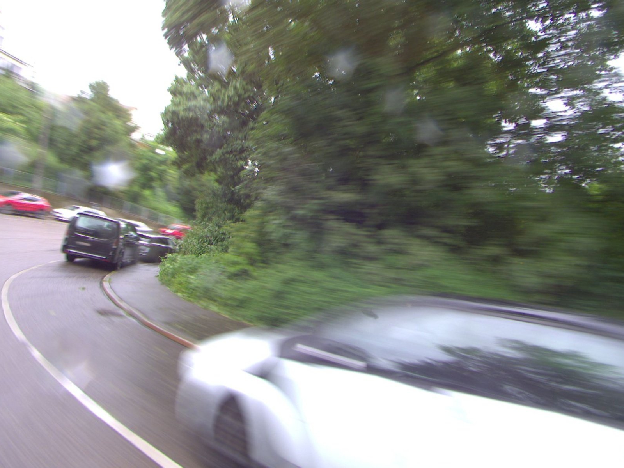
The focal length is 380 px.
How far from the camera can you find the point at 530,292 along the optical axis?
20.3 ft

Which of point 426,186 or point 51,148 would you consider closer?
point 426,186

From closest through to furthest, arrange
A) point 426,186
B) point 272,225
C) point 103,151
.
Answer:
1. point 426,186
2. point 272,225
3. point 103,151

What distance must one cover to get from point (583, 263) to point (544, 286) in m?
0.78

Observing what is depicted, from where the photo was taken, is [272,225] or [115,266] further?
[115,266]

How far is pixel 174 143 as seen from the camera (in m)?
16.8

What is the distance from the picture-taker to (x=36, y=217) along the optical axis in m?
27.9

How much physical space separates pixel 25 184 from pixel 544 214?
124 ft

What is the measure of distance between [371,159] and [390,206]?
42.6 inches

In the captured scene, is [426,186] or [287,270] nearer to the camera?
[426,186]

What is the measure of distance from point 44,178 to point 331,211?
3620 centimetres

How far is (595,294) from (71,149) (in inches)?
1514

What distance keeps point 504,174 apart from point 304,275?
4028 millimetres

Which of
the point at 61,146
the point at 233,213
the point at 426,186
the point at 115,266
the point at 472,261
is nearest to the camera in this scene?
the point at 426,186

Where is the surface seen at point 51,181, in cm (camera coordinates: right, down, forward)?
(-2410, -469, 3471)

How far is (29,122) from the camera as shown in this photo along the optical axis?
106ft

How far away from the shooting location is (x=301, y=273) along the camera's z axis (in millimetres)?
7019

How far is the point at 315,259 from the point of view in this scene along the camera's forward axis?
7.56 m

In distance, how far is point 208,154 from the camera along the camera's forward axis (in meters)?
18.8

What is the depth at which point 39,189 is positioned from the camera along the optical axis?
31.9 m

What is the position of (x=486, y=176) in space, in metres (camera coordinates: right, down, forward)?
(3.13, -1.00, 7.09)

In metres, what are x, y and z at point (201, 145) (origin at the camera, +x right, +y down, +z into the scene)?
(-5.43, -4.16, 18.72)

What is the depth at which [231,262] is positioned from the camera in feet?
32.6
